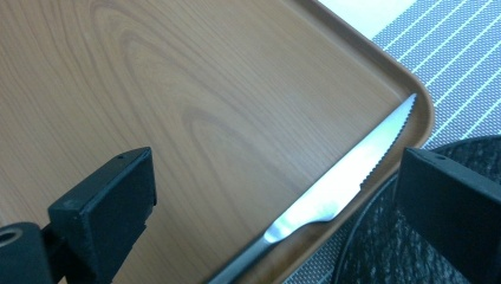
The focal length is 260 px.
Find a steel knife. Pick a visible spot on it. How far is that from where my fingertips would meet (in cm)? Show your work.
Where the fingertips would meet: at (270, 156), depth ≈ 11.2 cm
Steel knife: at (349, 178), depth ≈ 15.1 cm
Forward = object depth − fingertip depth = 15.1 − 11.2 = 3.9 cm
Right of the fingertips ≈ 5.0 cm
Down from the fingertips ≈ 1.5 cm
Total distance = √(forward² + right² + down²) = √(3.9² + 5.0² + 1.5²) = 6.5 cm
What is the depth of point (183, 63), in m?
0.190
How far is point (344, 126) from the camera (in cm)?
16.6
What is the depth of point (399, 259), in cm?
12.9
